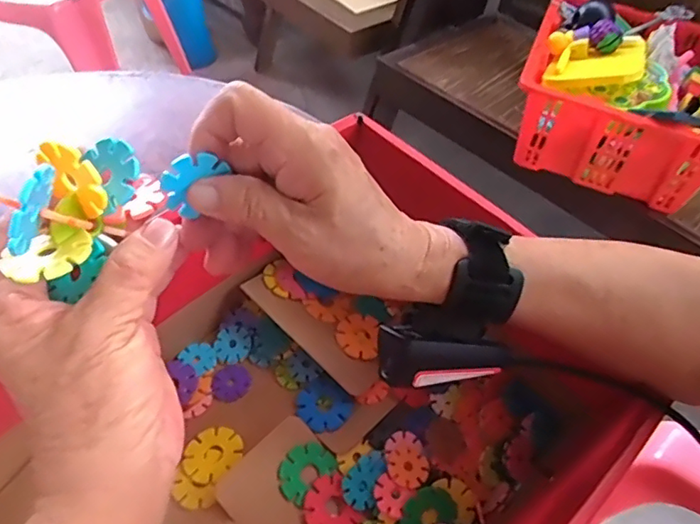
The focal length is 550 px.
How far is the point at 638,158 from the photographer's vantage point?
819 mm

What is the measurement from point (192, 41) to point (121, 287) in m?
1.499

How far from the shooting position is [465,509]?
1.317ft

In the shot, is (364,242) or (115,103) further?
(115,103)

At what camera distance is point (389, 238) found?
0.246 metres

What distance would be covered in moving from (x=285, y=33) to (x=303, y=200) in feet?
4.909

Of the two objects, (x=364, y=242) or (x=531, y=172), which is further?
(x=531, y=172)

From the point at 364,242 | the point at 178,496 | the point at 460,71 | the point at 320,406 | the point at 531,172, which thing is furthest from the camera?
the point at 460,71

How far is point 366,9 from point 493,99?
1.293 ft

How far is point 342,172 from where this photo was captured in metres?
0.235

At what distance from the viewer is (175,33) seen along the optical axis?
1.459 metres

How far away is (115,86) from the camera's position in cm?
75.2

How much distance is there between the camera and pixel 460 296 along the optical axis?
0.263m

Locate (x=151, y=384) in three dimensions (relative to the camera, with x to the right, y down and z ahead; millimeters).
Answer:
(-75, 47, 211)

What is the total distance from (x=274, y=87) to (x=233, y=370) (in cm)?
122.1

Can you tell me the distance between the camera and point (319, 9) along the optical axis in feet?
4.110

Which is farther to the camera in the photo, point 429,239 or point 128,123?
point 128,123

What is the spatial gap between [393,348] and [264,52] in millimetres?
1539

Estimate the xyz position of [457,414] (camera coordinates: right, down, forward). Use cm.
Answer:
(8.7, 12.3, 43.8)

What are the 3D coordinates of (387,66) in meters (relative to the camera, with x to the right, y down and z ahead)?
(0.077, -0.397, 1.108)

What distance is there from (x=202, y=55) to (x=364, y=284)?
1.494 m

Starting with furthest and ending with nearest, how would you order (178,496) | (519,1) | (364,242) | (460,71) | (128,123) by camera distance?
(519,1) > (460,71) > (128,123) > (178,496) > (364,242)

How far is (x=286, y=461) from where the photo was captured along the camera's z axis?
0.402 metres
